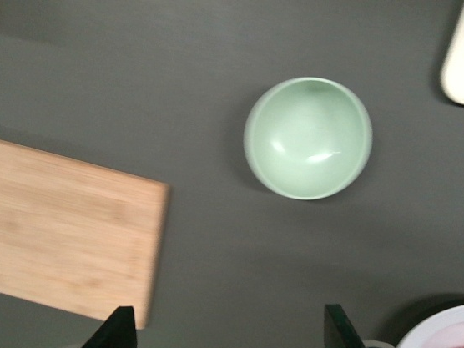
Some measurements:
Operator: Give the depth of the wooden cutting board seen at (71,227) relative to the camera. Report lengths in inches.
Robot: ~18.1in
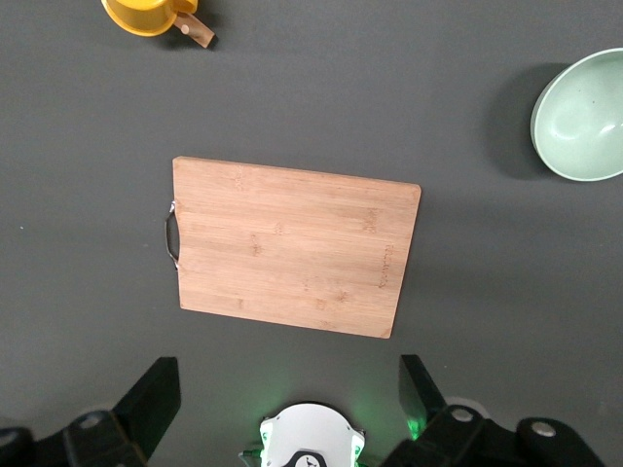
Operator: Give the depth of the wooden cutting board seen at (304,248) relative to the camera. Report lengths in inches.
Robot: ~20.9in
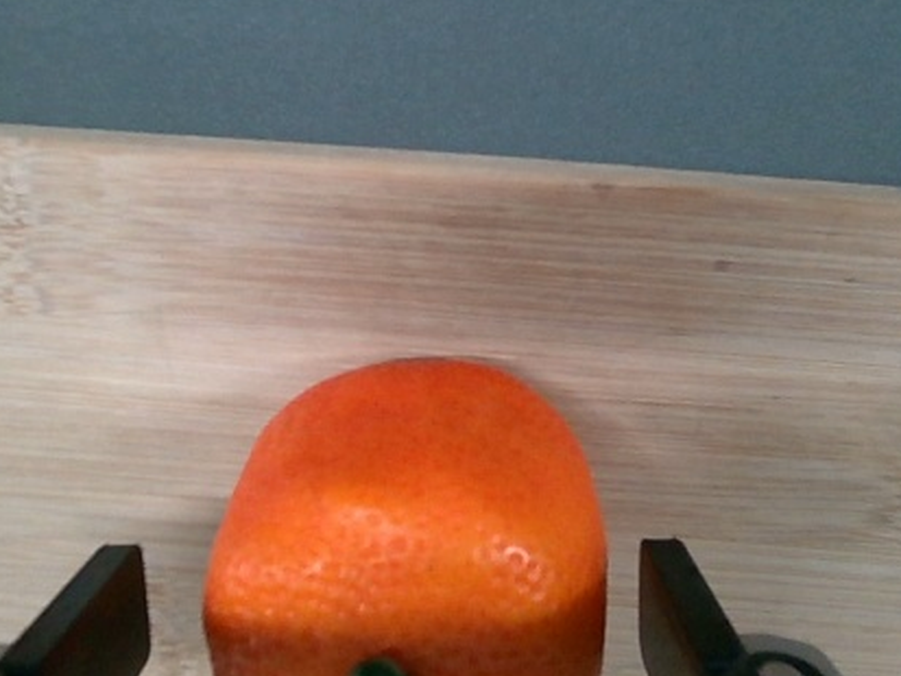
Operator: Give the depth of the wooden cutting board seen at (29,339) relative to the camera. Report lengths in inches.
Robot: ~6.6in
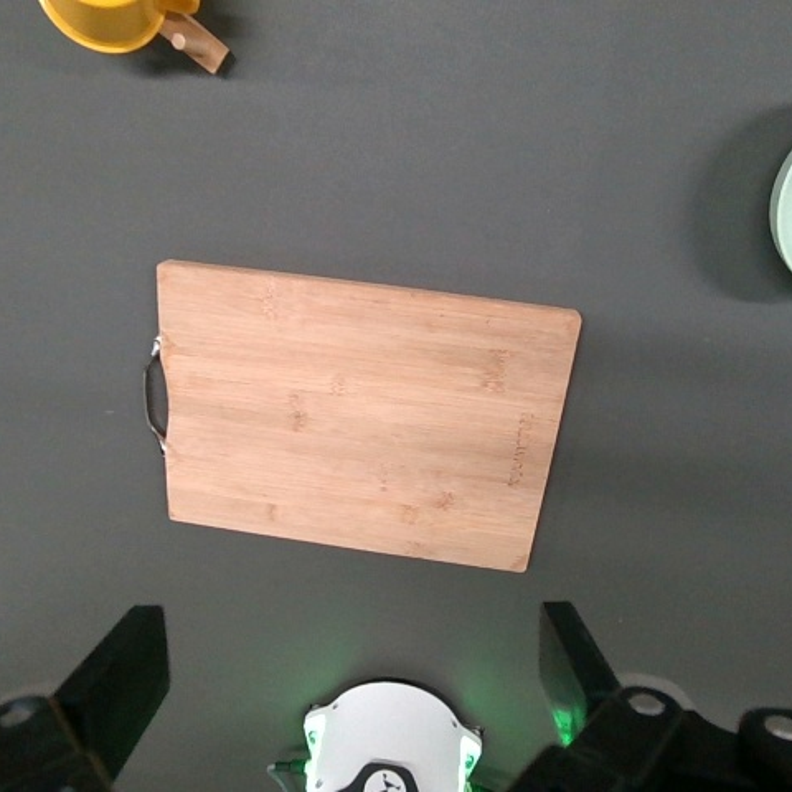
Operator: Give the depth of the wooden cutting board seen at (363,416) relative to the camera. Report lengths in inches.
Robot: ~20.8in
